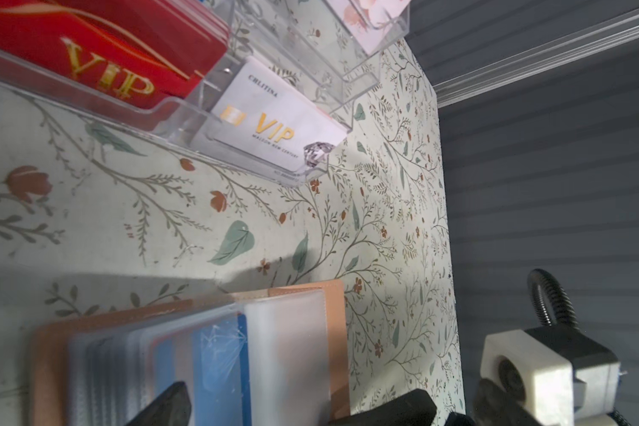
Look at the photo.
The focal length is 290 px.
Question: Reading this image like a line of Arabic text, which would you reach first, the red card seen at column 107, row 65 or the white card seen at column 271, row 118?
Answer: the white card

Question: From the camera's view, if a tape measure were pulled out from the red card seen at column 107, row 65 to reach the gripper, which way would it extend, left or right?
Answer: right

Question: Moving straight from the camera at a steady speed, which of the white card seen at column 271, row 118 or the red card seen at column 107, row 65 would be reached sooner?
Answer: the red card

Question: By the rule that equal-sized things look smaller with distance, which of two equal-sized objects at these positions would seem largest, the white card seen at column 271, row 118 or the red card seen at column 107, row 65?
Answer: the red card

